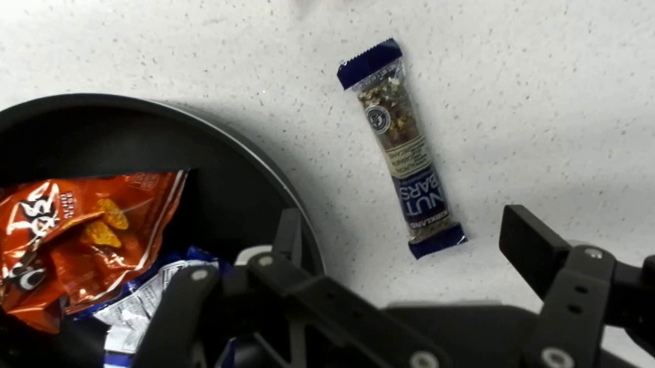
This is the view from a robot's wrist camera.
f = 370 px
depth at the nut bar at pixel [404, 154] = 26.7 cm
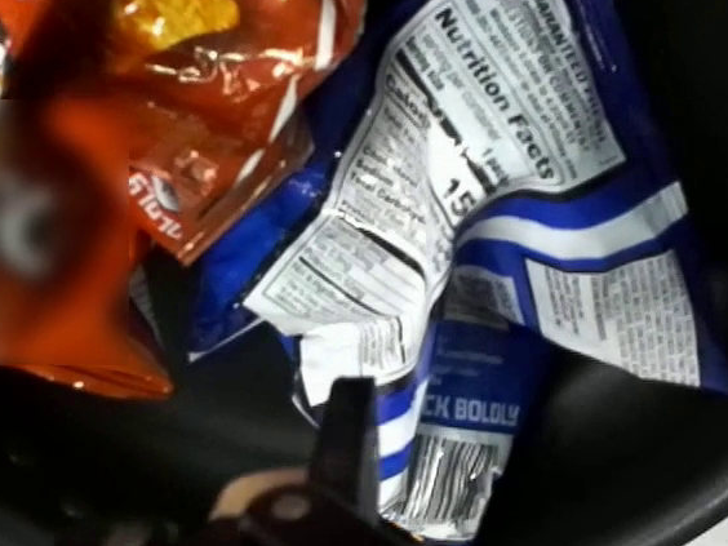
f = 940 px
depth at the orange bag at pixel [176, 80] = 21.0 cm
